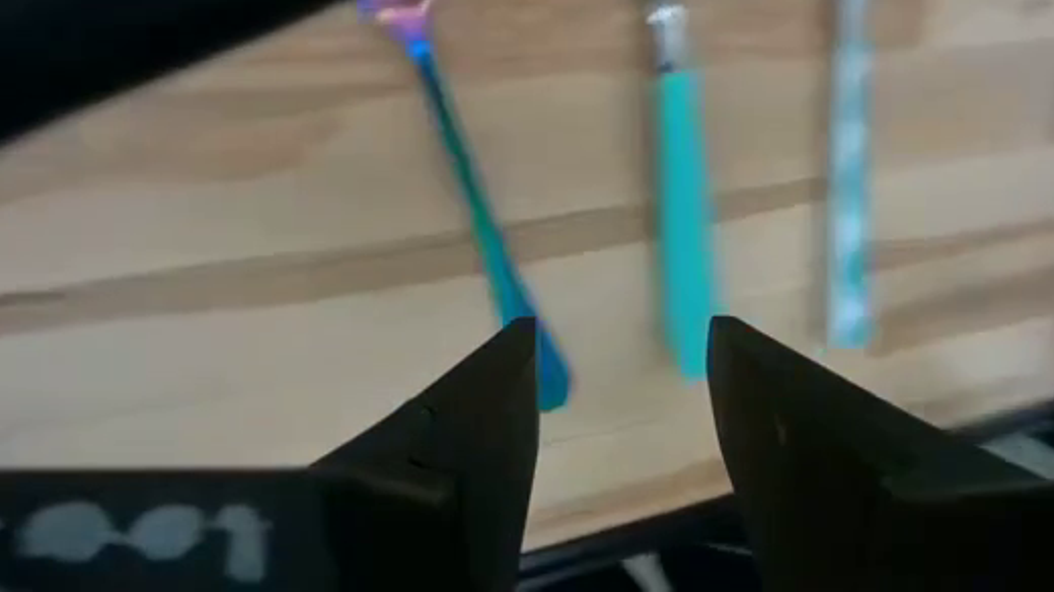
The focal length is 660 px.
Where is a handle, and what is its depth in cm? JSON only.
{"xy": [682, 153], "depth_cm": 21.9}
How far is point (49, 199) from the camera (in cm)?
18.7
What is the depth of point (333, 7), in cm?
18.5
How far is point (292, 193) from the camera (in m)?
0.203
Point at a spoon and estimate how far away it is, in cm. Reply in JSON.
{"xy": [394, 3], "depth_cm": 18.7}
